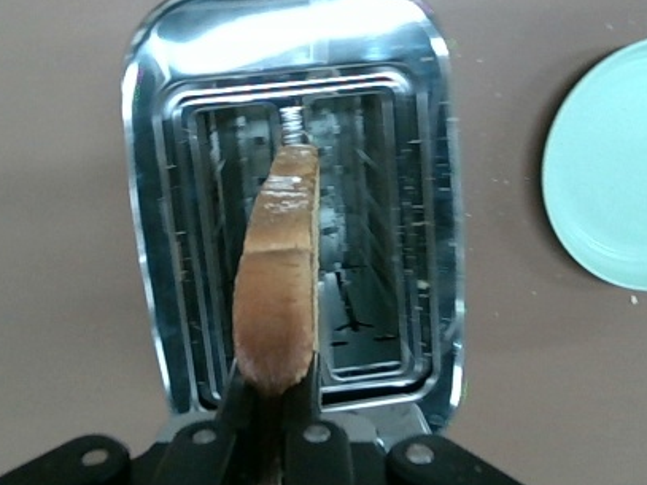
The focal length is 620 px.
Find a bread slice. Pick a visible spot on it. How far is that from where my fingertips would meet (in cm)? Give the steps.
Where the fingertips would meet: at (275, 386), depth ~ 16.4 cm
Bread slice: at (274, 314), depth ~ 13.7 cm
Ahead = object depth - fingertip depth = 13.7 - 16.4 = -2.7 cm
Right of the fingertips ~ 0.2 cm
Down from the fingertips ~ -2.7 cm
Straight-line distance = sqrt(ahead**2 + right**2 + down**2) = sqrt((-2.7)**2 + 0.2**2 + (-2.7)**2) = 3.8 cm
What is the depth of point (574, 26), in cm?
46.6
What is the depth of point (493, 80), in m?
0.468
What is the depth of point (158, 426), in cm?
49.1
